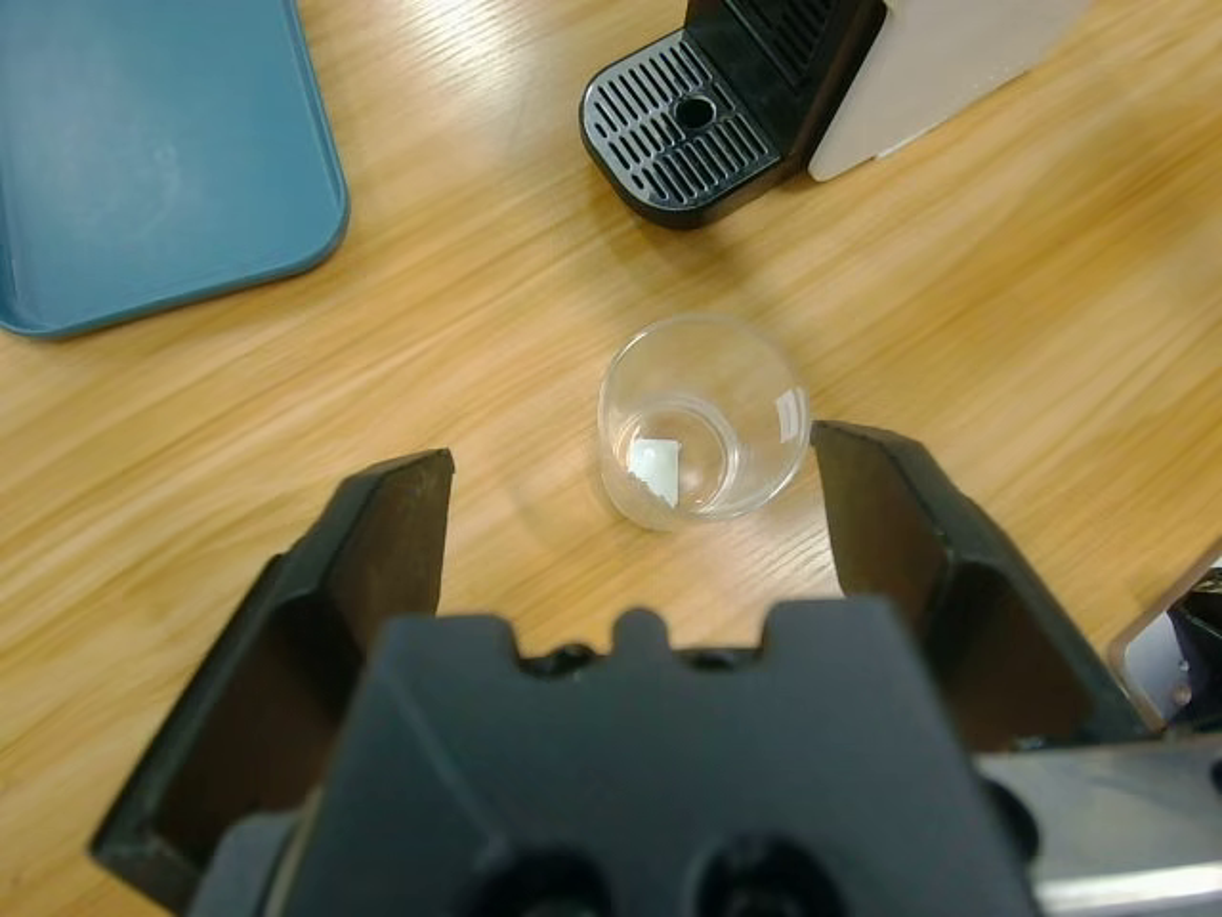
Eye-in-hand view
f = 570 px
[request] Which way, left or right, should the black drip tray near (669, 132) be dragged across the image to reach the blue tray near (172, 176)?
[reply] Left
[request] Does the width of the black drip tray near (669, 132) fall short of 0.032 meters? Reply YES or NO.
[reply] NO
